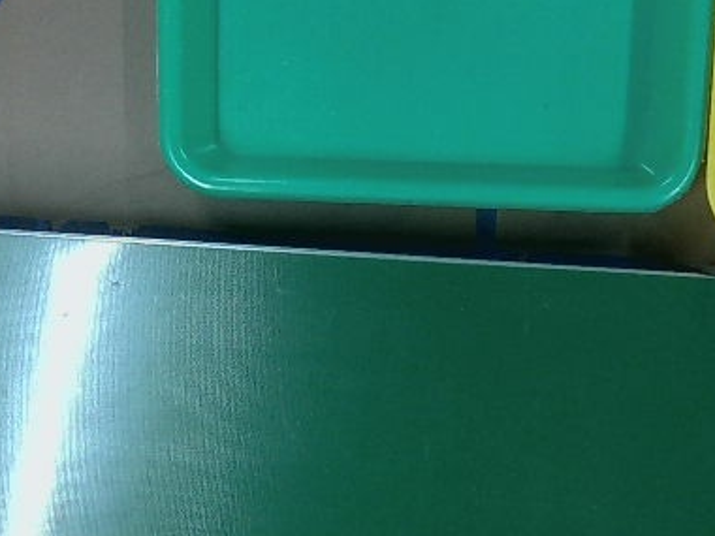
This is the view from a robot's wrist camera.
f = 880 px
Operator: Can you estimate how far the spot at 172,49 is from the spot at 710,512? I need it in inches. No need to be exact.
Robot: I'd say 13 in.
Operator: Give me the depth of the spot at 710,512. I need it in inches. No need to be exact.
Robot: The camera is 14 in from the spot at 710,512.
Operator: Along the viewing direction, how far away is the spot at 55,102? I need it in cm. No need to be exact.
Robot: About 45 cm.
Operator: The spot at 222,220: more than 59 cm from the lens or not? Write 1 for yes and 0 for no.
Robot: 0
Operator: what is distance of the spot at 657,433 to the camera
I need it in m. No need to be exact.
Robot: About 0.37 m.
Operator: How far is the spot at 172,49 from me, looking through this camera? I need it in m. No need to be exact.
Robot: About 0.42 m.
